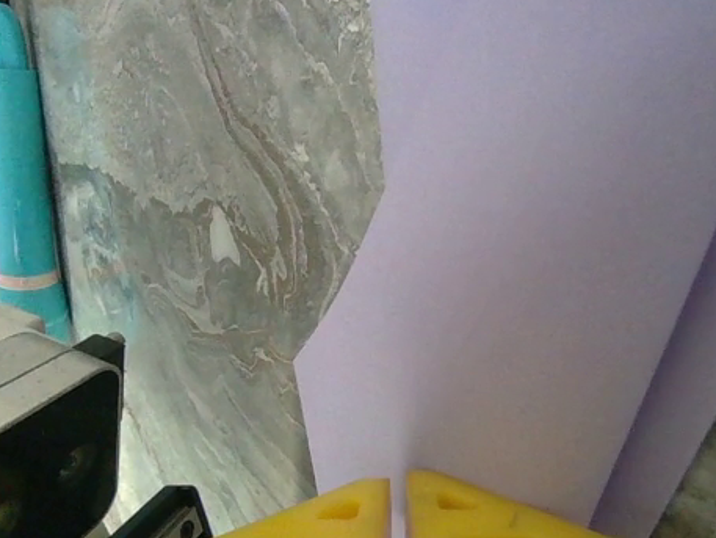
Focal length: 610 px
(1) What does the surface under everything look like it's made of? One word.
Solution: Marble
(2) From where this photo was taken, how far away is pixel x=223, y=30?
Solution: Looks like 0.161 metres.
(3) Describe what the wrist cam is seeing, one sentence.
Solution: A close view of pale purple sheets on a grey, veined stone-look surface, with yellow gripper fingertips at the bottom, a dark and silver device at the lower left and a teal object at the left edge.
(4) how far away is the point at x=13, y=146 from the camera in this shot
Solution: About 0.388 metres from the camera.
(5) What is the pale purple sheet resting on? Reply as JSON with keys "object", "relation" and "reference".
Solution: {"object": "pale purple sheet", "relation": "on", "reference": "grey veined surface"}
(6) In terms of depth, which comes first from the camera: pixel x=715, y=115 or pixel x=191, y=537?
Solution: Looks like pixel x=715, y=115.
